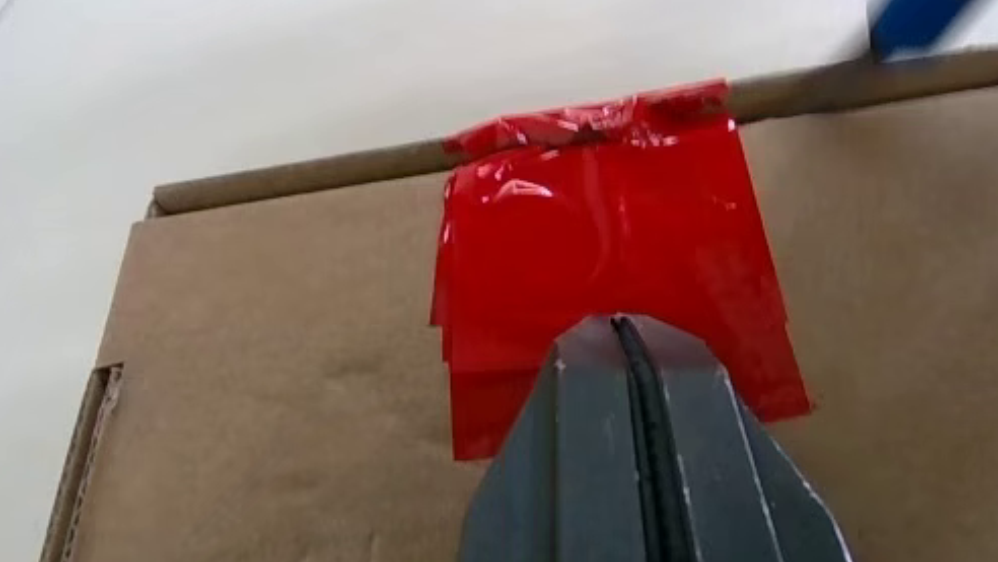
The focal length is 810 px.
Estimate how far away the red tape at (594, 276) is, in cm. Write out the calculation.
Physical size ≈ 4.8 cm
Edge pixels: (433, 304), (767, 247)
Size in pixels = √((767 - 433)² + (304 - 247)²) = 339 px
Depth = focal length · physical size / size in pixels = 810 · 4.8 / 339 = 11.5 cm
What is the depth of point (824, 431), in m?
0.102
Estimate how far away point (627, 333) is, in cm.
8.4
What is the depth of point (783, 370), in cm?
10.5
